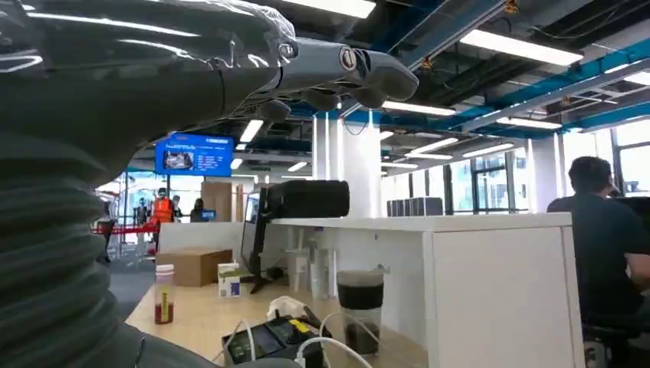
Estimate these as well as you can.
So how far away from us is the spot at <444, 262> in this picture?
=> 32 centimetres
What is the depth value of the spot at <457, 273>?
=> 33 centimetres
Say the depth of the spot at <461, 321>.
=> 32 centimetres
what is distance of the spot at <182, 272> to the camera
=> 118 centimetres
How far is the spot at <557, 256> from where the picture was taken?
=> 37 centimetres
How far away from the viewer does the spot at <569, 349> sit?
=> 36 centimetres
